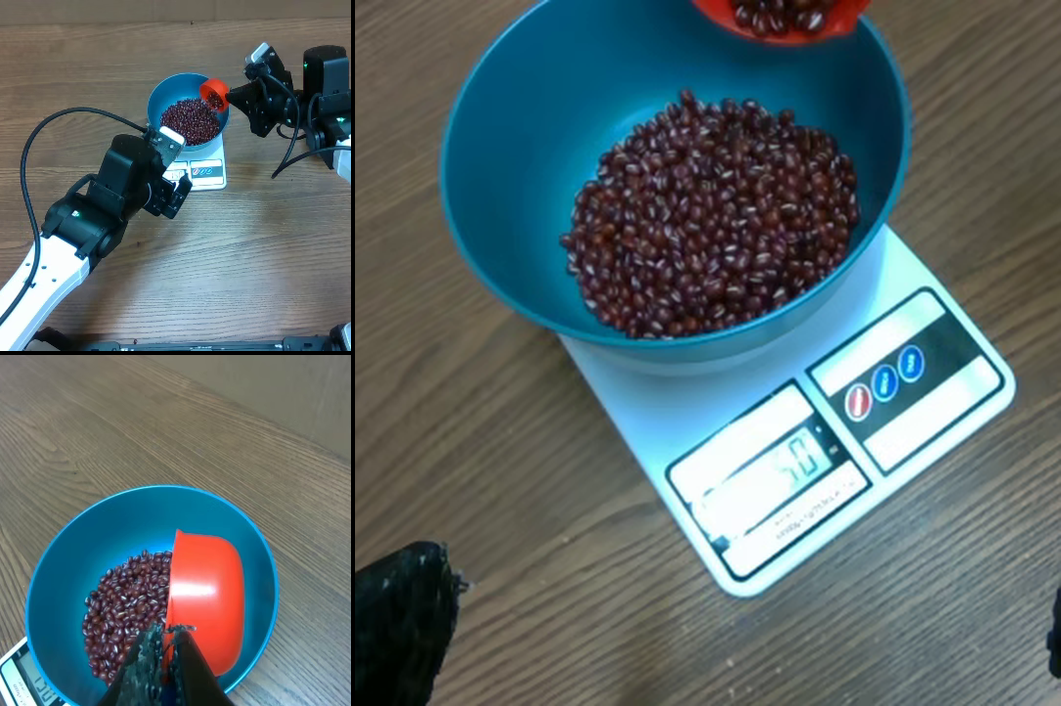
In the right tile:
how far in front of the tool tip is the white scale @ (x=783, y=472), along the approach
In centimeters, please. 14.5 cm or so.
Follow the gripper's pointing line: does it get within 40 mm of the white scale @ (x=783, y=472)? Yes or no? No.
